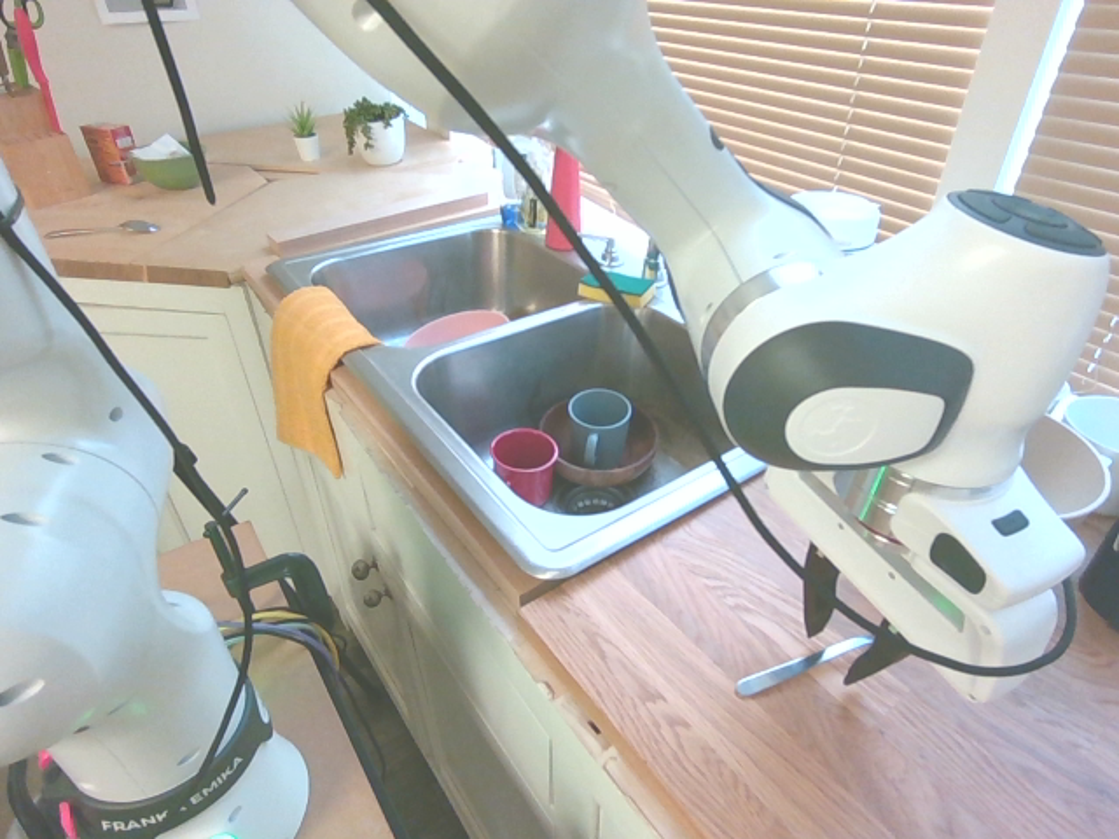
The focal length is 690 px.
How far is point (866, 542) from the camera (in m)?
0.435
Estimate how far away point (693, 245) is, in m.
0.388
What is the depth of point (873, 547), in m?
0.430
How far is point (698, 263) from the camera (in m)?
0.384
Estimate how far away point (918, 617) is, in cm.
41.0
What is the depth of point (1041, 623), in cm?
35.7
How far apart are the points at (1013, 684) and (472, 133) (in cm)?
39.1
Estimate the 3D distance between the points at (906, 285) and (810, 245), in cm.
6.3
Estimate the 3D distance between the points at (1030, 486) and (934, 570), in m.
0.068
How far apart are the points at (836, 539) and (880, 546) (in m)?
0.035
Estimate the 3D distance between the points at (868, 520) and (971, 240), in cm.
16.7
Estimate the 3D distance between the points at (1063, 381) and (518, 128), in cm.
27.2
